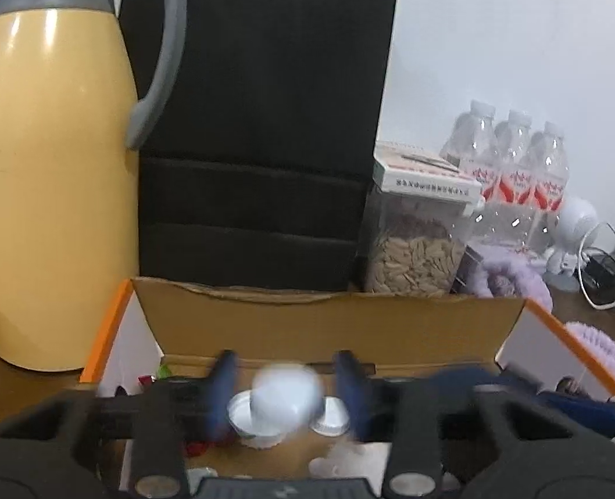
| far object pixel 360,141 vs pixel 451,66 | pixel 451,66 |
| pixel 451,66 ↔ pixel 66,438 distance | 543 mm |
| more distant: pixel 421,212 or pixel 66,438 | pixel 421,212 |
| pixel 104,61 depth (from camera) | 231 mm |
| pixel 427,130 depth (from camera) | 516 mm |
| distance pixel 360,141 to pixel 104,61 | 234 mm |
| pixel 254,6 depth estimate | 340 mm |
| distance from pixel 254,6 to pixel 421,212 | 247 mm |
